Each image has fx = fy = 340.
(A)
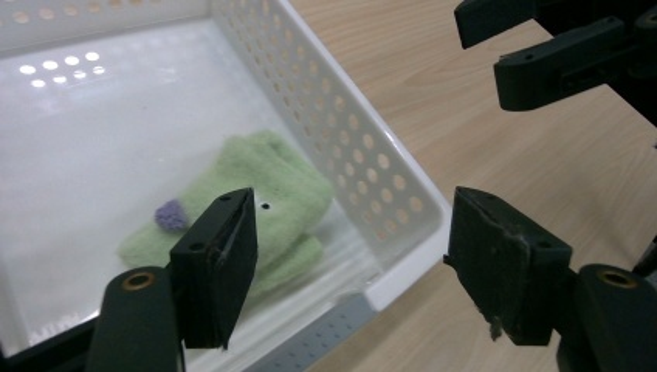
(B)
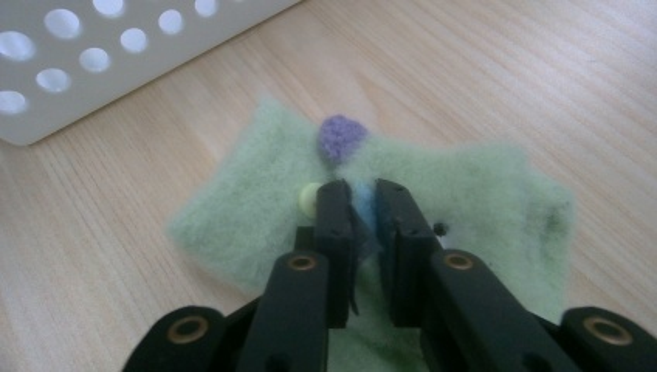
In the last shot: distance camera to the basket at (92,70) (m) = 0.119
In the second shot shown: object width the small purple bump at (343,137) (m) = 0.014
